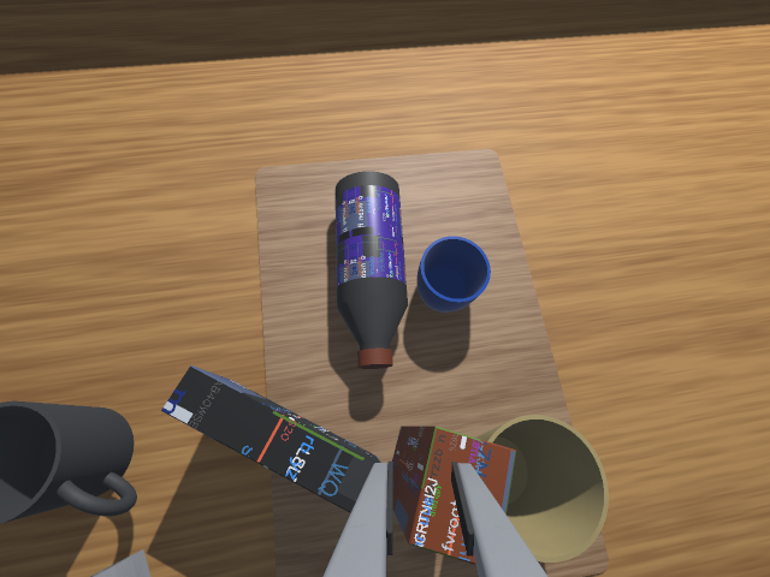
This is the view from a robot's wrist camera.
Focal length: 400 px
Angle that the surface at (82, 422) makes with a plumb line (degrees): 0°
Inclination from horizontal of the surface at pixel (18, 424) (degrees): 90°
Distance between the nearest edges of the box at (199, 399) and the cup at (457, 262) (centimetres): 14 centimeters
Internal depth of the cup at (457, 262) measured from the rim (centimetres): 5 centimeters
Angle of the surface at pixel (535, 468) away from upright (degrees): 8°
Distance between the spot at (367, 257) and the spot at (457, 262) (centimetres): 10 centimeters
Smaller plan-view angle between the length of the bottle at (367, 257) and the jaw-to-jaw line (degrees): 87°
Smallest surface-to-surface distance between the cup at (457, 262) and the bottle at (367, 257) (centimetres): 1 centimeter
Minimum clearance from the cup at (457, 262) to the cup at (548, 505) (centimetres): 10 centimeters
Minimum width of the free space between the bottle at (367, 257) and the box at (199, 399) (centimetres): 6 centimeters
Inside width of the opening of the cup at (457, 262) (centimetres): 6 centimeters
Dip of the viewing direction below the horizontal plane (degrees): 71°
